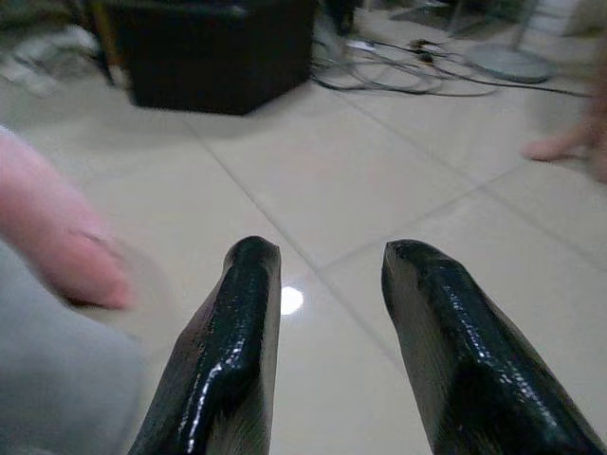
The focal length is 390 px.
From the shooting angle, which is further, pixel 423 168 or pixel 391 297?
pixel 423 168

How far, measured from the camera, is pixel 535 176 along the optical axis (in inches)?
39.40

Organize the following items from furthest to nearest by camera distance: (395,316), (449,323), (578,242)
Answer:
1. (578,242)
2. (395,316)
3. (449,323)

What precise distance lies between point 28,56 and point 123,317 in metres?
1.054

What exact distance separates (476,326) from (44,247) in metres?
0.653

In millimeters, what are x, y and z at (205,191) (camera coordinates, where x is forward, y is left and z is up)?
(905, 230, 79)

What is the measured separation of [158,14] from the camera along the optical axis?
956 millimetres

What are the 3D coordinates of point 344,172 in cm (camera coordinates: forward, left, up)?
(97.6, -10.5, 13.3)

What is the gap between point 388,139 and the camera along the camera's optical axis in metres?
1.088

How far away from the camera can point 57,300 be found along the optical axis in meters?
0.475

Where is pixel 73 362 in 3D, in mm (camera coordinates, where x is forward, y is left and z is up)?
(452, 270, -161)

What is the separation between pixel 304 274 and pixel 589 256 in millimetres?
617

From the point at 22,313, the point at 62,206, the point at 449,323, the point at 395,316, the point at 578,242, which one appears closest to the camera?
the point at 449,323

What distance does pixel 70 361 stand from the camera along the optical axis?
0.449 meters

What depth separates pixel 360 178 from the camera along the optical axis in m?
0.964

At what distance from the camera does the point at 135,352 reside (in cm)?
58.0

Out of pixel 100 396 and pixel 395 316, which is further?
pixel 100 396

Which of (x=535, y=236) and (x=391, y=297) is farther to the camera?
(x=535, y=236)

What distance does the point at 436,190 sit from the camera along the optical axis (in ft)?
3.098

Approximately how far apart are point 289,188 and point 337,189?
0.376 ft

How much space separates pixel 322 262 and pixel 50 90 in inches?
41.64

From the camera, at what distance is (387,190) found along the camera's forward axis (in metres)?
0.938
